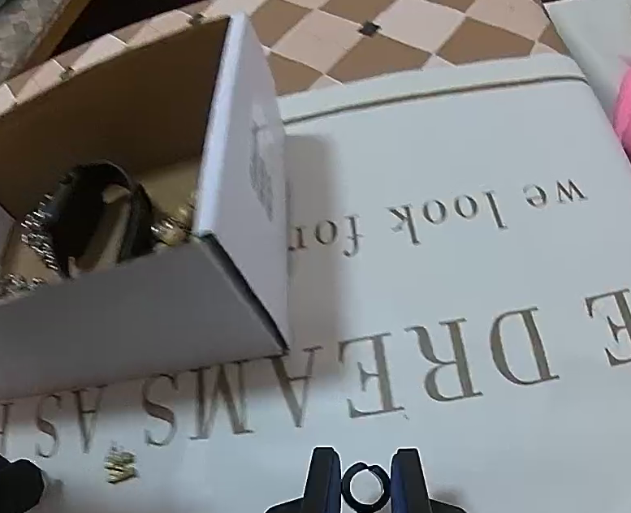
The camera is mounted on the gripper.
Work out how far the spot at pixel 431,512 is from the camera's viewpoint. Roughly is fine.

8cm

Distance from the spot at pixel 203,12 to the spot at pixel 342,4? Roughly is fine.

12cm

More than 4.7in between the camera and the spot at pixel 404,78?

yes

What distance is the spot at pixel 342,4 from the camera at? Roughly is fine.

31cm

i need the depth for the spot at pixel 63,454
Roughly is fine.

18cm

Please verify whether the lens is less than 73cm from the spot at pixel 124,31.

yes

